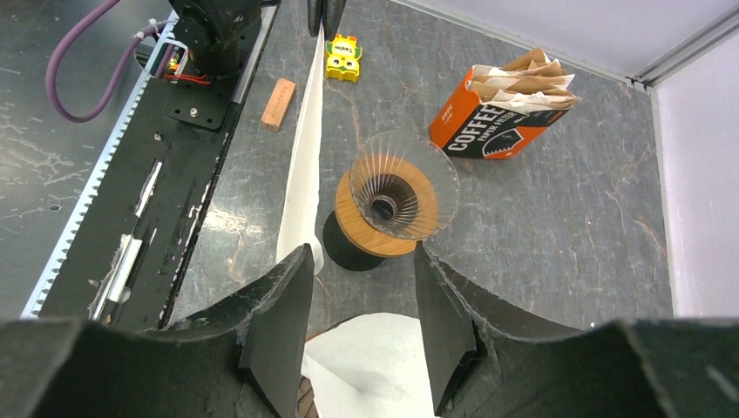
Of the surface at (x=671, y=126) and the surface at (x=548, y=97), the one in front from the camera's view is the surface at (x=548, y=97).
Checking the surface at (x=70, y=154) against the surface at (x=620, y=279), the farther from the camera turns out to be the surface at (x=620, y=279).
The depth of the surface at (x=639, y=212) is 62.4 centimeters.
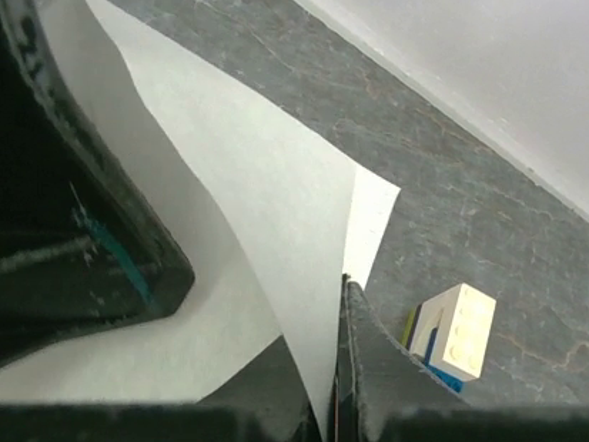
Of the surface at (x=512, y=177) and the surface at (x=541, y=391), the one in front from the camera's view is the surface at (x=541, y=391).
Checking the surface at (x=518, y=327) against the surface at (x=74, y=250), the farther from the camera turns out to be the surface at (x=518, y=327).
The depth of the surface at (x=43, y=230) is 9.6 centimeters.
